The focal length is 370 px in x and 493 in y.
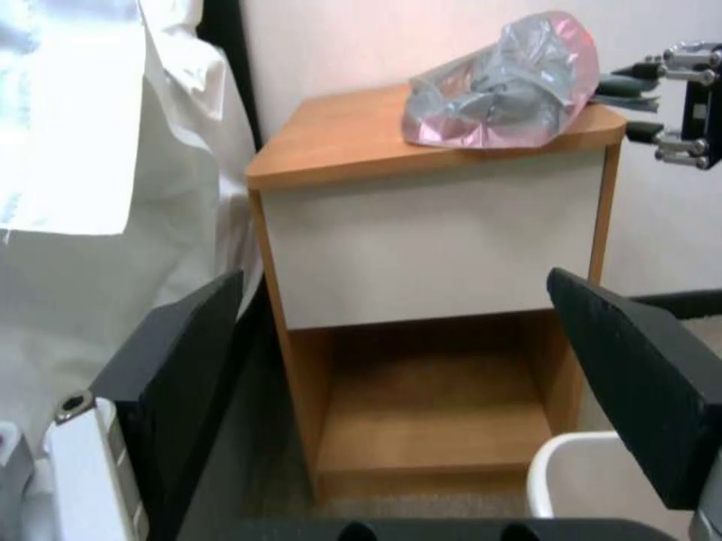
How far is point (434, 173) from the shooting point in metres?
0.375

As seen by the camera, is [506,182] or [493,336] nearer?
[506,182]

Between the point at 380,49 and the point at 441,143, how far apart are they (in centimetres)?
35.3

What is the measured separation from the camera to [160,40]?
444 mm

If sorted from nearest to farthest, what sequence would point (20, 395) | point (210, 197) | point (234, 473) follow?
point (20, 395), point (210, 197), point (234, 473)

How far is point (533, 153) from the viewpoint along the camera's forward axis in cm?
35.1

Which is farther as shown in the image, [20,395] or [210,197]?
[210,197]

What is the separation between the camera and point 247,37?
0.653 meters

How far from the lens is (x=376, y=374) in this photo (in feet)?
2.278

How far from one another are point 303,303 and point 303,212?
9.4 cm

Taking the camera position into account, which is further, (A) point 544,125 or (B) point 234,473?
(B) point 234,473

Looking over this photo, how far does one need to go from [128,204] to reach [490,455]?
21.78 inches

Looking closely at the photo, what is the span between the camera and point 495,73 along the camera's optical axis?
414mm

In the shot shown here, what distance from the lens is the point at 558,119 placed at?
326 mm

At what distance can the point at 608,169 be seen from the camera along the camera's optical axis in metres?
0.363

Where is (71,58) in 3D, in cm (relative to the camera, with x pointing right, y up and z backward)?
(-10.7, 5.8, -13.4)

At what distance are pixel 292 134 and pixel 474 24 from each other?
1.167 feet

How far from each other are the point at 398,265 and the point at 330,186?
0.103 meters

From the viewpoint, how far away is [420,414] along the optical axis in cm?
61.9

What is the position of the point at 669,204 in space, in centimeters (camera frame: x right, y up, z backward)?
(60.1, 9.0, -70.0)

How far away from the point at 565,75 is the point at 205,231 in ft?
1.134

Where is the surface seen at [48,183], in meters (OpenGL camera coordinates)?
(-0.117, 0.023, -0.135)

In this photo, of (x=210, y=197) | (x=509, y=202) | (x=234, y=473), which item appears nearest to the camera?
(x=210, y=197)
